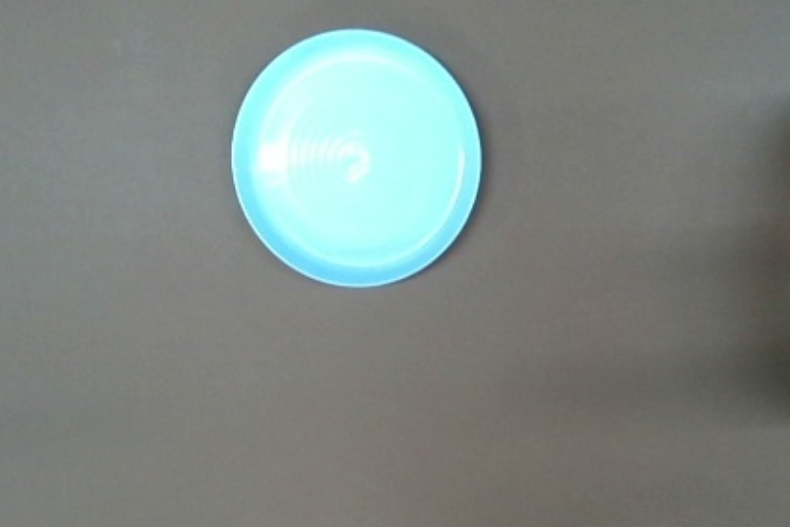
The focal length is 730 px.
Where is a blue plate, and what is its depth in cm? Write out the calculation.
Location: (357, 142)
Edge pixels: (356, 30), (356, 286)
Apparent size = 286 - 30 = 256 px
Actual size ≈ 18.6 cm
Depth = focal length × actual size / apparent size = 730 × 18.6 / 256 = 53.0 cm
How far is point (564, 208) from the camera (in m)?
0.555
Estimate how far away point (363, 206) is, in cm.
55.0
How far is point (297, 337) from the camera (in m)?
0.581
